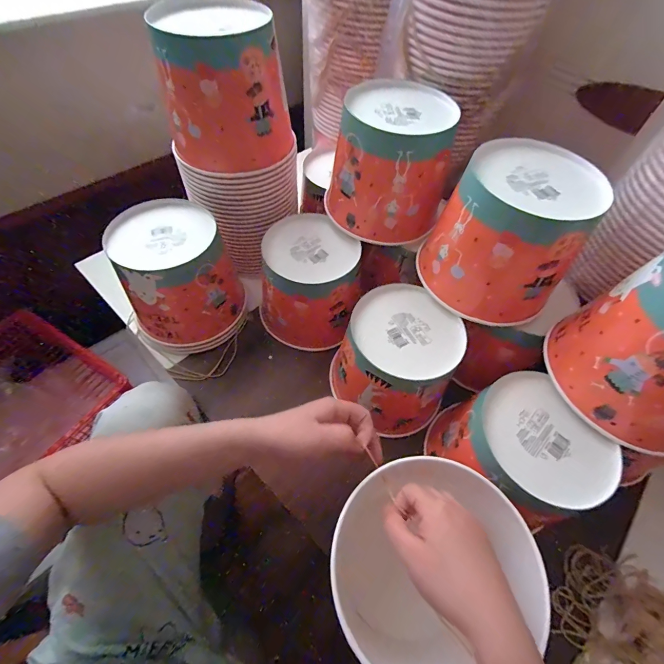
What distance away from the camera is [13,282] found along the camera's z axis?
0.607m

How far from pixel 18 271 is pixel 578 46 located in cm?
88.0

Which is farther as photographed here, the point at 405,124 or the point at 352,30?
the point at 352,30

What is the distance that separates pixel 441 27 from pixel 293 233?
29.2 cm

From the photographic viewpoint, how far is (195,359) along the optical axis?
0.508 meters

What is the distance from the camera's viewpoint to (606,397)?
0.317 meters

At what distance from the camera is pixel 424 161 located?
38.6cm

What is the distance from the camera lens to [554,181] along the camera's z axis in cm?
34.0

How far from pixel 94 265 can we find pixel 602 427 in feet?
2.598

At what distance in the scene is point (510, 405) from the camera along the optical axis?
0.353 metres

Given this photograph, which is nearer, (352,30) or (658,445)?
(658,445)

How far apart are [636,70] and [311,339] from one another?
20.10 inches

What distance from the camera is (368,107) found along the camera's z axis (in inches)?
15.81

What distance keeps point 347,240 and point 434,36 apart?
0.836ft

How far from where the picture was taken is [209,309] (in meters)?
0.461

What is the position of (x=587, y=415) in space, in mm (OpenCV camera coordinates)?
(253, 83, 337)

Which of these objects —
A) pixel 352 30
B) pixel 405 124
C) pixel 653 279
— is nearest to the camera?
pixel 653 279

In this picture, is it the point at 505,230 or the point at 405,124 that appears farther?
the point at 405,124

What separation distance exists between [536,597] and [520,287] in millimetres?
270

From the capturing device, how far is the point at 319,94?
1.900 feet

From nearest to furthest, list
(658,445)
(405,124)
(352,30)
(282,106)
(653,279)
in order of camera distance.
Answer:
(653,279)
(658,445)
(405,124)
(282,106)
(352,30)

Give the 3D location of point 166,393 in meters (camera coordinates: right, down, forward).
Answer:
(-0.200, 0.074, 0.411)

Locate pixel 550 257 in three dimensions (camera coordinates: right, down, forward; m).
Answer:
(0.208, -0.071, 0.324)
